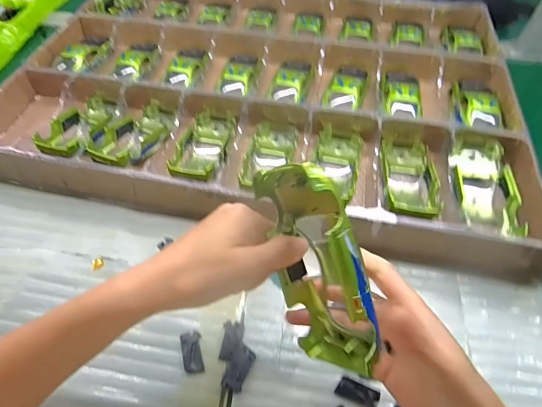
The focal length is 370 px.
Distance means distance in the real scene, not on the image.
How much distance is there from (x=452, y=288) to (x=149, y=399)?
0.969 feet

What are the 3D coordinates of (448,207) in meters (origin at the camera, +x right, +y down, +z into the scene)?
(0.185, 0.004, 0.405)

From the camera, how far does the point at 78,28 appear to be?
56.0 centimetres

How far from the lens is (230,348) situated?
331 mm

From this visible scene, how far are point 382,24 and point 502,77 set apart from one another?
20.7 cm

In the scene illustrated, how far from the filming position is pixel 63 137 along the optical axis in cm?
43.5

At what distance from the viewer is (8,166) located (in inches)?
15.41

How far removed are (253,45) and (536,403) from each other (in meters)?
0.514

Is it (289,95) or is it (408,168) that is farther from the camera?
(289,95)

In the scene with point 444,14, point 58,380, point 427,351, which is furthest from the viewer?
point 444,14

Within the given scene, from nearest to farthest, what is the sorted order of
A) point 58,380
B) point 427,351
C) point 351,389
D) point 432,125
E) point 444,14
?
point 427,351 < point 58,380 < point 351,389 < point 432,125 < point 444,14

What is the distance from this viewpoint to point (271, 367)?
1.055ft

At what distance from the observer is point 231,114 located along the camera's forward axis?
18.74 inches

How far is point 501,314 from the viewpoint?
14.01 inches

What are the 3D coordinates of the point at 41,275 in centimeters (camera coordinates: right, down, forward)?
(-23.2, 7.2, 35.6)

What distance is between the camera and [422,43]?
57.2 cm

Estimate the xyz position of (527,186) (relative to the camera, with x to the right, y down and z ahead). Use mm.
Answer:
(264, -18, 404)

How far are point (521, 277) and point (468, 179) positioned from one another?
0.396 feet

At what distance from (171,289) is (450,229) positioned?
26.8 centimetres

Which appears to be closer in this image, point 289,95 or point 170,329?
point 170,329

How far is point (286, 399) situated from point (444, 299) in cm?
17.5

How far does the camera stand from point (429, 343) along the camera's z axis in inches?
7.67

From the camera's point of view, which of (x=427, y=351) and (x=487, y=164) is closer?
(x=427, y=351)
